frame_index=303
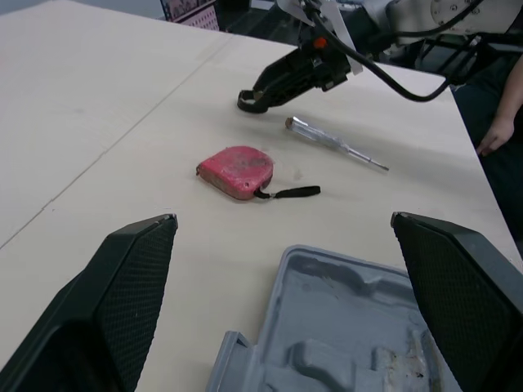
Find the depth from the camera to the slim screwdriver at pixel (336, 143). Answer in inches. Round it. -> 15
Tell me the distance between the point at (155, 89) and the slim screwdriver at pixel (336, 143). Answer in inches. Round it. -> 10
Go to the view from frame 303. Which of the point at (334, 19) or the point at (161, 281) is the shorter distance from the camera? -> point at (161, 281)
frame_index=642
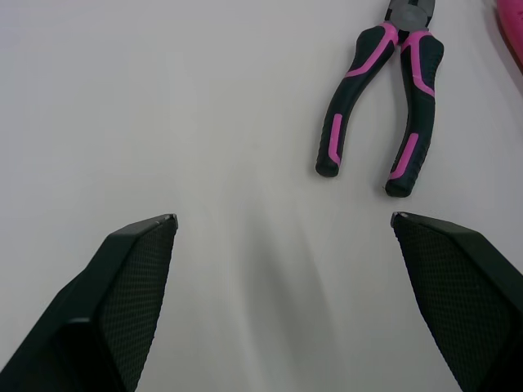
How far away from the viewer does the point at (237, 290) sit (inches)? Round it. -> 6
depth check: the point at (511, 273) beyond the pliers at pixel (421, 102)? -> nope
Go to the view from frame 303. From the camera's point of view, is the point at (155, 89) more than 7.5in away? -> yep
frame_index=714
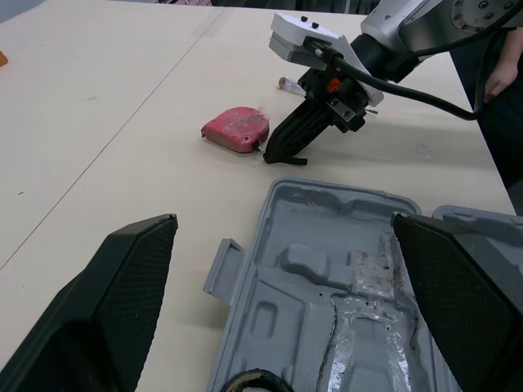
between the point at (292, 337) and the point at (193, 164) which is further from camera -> point at (193, 164)
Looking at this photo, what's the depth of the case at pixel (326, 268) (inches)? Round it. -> 9
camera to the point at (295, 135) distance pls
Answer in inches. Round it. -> 12
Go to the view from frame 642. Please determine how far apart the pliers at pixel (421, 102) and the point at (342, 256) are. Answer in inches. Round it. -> 4
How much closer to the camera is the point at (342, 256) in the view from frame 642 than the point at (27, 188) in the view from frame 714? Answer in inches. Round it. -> 7
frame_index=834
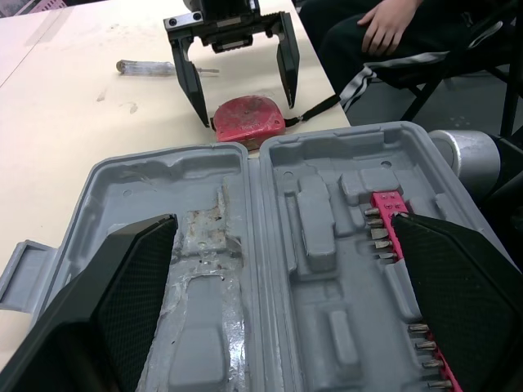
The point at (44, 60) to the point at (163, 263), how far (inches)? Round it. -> 21
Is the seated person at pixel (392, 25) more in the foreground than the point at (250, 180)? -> nope
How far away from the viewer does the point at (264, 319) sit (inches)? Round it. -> 6
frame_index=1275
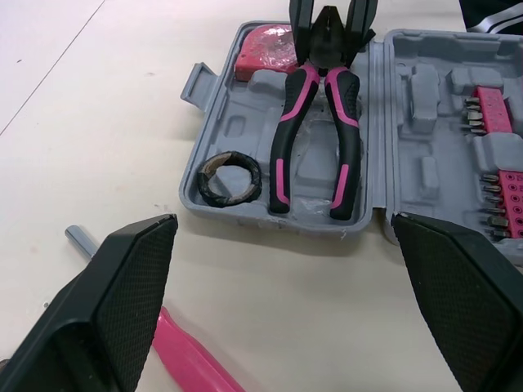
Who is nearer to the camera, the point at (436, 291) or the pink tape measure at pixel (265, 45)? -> point at (436, 291)
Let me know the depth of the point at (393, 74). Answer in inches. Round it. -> 10
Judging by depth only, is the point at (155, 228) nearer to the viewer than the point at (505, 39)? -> yep
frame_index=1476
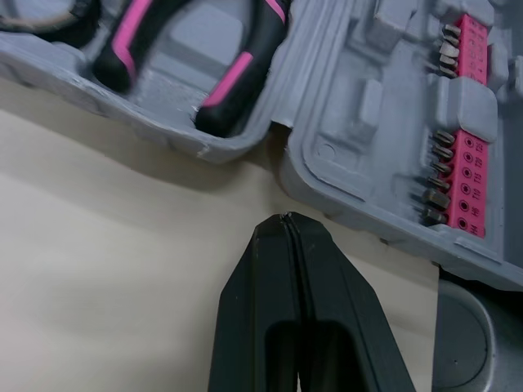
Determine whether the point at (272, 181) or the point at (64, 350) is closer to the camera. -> point at (64, 350)
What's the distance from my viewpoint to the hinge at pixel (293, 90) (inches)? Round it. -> 5
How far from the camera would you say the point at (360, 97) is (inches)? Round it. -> 6
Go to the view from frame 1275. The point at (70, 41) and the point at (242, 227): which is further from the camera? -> point at (70, 41)
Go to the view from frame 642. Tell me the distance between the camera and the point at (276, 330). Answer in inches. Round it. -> 6
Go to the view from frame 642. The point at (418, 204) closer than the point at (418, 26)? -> yep
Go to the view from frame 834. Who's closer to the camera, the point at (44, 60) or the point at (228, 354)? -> point at (228, 354)
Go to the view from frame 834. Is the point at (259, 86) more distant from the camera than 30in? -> nope
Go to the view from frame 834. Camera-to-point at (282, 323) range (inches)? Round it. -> 6
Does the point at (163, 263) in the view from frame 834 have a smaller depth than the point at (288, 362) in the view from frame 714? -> yep
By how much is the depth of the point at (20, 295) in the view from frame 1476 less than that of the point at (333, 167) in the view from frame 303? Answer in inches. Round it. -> 10
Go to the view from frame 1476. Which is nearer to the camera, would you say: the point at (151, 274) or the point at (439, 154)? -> point at (151, 274)
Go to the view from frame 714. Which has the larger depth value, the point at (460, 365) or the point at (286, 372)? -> point at (286, 372)
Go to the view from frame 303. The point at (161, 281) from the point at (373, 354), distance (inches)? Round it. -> 6
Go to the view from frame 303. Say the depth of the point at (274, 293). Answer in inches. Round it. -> 8
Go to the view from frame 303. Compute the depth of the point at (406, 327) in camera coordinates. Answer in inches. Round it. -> 8
